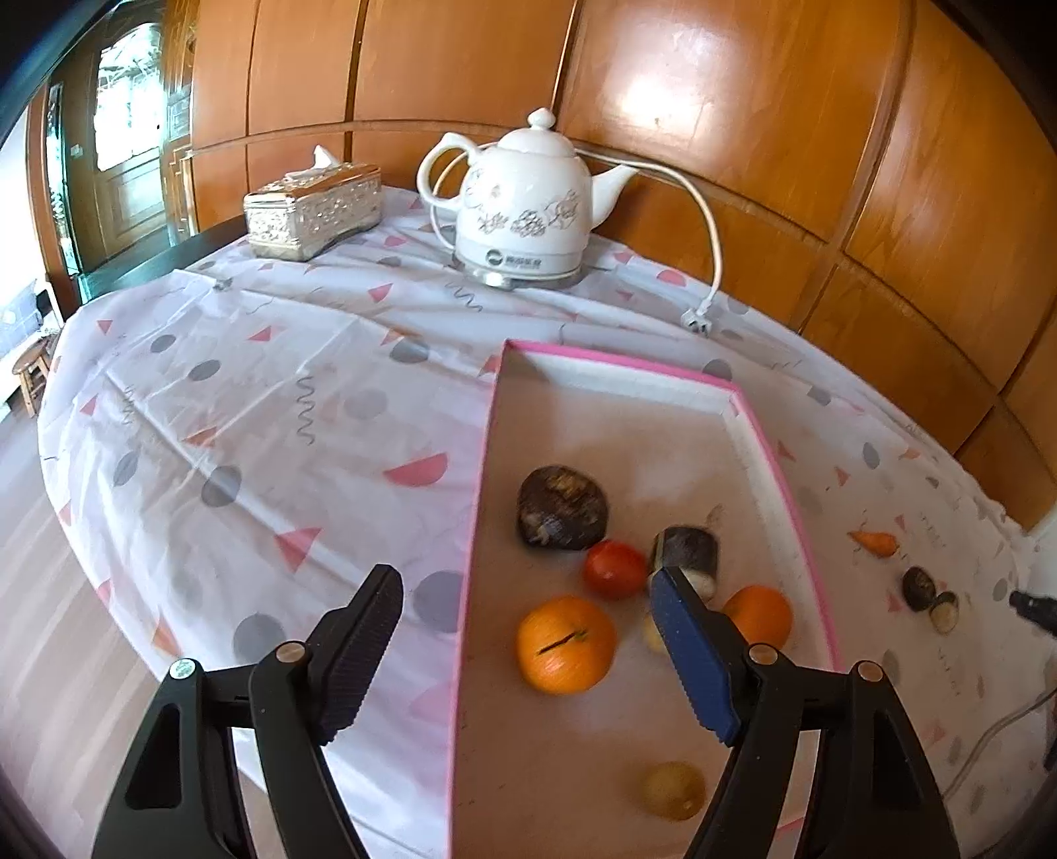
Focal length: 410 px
To guard the worktop near (230,410) against a sideways collision with the pale yellow fruit near (674,789), on which side of the worktop near (230,410) should a bumper go, right or left?
Answer: right
Towing the pale yellow fruit near (674,789) and the tomato near (615,568) away from the lens together, is the pale yellow fruit near (674,789) the trailing one?
Answer: yes
Which is nearer the left edge of the frame, the worktop near (230,410) or the pale yellow fruit near (674,789)?
Answer: the worktop
For a time-of-flight sensor at the lens, would the pale yellow fruit near (674,789) or the tomato near (615,568) return its echo later? Answer the pale yellow fruit near (674,789) or the tomato near (615,568).
Answer: the tomato
